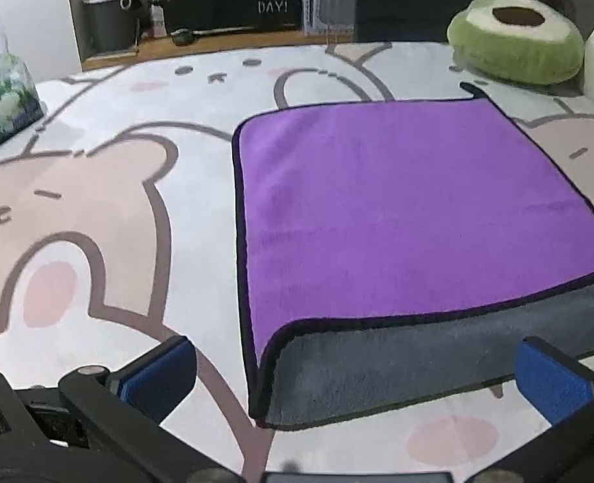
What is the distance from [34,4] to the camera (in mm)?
1719

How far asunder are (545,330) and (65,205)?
1.258 feet

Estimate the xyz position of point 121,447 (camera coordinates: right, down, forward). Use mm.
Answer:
(-30, 34, 72)

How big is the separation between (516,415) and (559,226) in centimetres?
17.6

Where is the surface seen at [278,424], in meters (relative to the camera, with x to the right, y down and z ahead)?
(-0.011, 0.094, 0.239)

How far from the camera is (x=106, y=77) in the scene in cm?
58.6

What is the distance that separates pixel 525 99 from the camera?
1.700 ft

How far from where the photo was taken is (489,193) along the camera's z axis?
0.377m

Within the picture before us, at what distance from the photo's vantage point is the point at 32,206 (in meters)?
0.393

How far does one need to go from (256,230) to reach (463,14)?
41.8 centimetres

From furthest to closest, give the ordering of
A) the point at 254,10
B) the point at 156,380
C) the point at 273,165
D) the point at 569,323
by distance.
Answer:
the point at 254,10
the point at 273,165
the point at 569,323
the point at 156,380

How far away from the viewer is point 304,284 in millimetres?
310

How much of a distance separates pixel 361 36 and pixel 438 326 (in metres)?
1.136

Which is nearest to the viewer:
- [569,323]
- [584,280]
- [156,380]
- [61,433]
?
[61,433]

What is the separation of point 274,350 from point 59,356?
0.476 ft

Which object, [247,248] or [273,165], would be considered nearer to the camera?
[247,248]

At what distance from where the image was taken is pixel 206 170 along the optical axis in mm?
420

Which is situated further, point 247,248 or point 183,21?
point 183,21

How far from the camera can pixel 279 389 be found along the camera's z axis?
0.242m

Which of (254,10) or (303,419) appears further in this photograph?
(254,10)

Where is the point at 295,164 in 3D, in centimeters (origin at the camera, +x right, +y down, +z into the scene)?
(-0.2, -6.5, 41.0)

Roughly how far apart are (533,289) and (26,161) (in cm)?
48.4

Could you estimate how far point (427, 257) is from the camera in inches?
12.81
